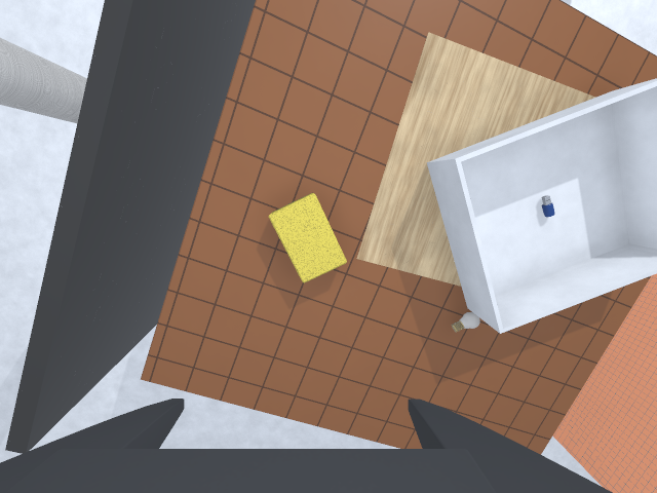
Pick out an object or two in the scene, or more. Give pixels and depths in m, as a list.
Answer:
- plug (547, 206): 0.429 m
- bulb (466, 321): 0.454 m
- bin (585, 196): 0.443 m
- sponge (307, 237): 0.390 m

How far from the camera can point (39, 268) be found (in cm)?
113.1

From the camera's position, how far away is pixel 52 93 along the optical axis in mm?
474

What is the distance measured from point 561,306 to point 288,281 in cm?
36.8

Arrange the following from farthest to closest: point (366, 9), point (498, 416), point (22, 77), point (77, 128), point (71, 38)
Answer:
1. point (71, 38)
2. point (498, 416)
3. point (22, 77)
4. point (366, 9)
5. point (77, 128)

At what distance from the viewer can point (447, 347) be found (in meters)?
0.484

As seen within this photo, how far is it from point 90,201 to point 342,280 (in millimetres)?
308

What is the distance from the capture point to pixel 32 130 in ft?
3.376

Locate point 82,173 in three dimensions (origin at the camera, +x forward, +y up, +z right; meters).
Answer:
(0.265, 0.065, -0.219)

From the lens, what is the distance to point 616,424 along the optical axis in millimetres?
672

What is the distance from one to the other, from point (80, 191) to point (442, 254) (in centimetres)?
43.8

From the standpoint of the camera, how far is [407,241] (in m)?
0.438

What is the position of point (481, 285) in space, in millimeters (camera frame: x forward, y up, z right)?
(391, -51, 202)

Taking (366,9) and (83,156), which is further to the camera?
(366,9)

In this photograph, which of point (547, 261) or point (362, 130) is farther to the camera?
point (547, 261)

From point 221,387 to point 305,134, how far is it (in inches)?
15.79

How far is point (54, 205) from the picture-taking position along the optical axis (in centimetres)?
108.7

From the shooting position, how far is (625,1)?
3.591 ft
